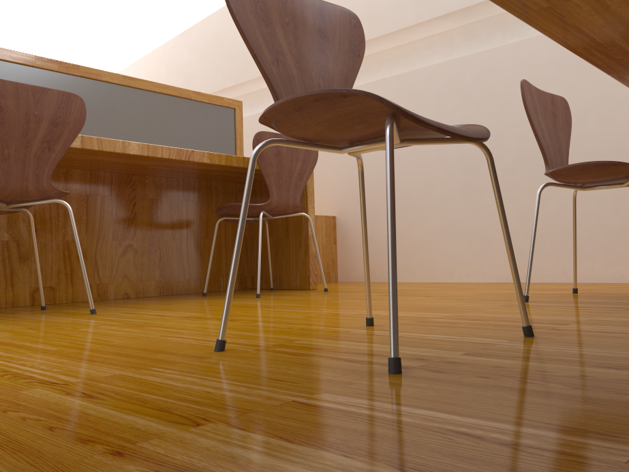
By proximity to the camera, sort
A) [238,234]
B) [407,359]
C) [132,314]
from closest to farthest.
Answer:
1. [407,359]
2. [238,234]
3. [132,314]

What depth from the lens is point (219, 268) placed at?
3087 millimetres

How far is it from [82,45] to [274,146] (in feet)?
15.9

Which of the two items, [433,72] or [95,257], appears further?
[433,72]

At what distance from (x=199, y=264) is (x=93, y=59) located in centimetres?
421

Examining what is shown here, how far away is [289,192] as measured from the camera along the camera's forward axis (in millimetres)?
2634

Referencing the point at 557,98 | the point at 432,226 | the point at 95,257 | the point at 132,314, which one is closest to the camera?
the point at 132,314

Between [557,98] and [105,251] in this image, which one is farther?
[105,251]

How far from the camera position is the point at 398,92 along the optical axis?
350 centimetres

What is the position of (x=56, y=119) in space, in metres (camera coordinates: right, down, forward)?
(-0.78, -0.35, 1.84)

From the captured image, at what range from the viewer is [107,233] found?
8.71 ft

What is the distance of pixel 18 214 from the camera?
94.0 inches

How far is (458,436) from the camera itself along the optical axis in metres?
0.50

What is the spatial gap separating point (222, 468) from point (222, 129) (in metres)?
2.89

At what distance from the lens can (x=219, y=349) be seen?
3.33ft

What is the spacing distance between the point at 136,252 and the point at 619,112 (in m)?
2.26

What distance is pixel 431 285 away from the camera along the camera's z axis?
9.81 feet

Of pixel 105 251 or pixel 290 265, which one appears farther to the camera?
pixel 290 265

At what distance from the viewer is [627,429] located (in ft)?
1.64

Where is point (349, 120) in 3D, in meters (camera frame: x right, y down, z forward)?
(0.05, -0.18, 0.94)

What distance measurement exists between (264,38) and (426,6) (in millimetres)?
2559

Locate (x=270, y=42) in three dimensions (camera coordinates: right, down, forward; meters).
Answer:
(-0.08, -0.36, 1.11)

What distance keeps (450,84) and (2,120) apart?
2.29 metres
